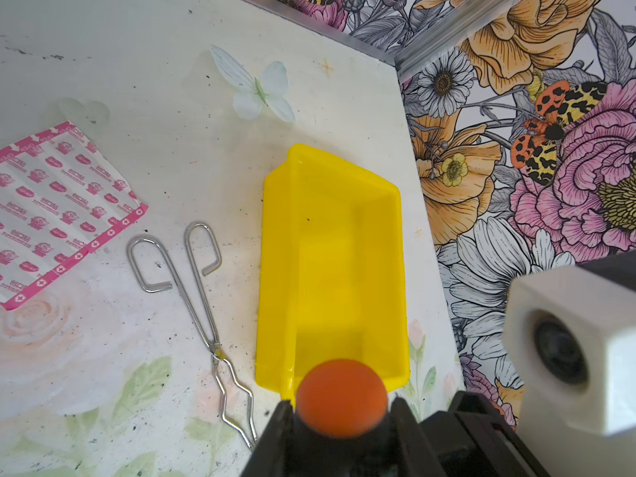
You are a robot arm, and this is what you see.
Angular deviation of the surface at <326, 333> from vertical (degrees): 90
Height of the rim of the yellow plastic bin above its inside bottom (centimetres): 7.1
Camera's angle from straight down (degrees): 40
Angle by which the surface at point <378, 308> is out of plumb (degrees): 1
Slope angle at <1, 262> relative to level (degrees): 2
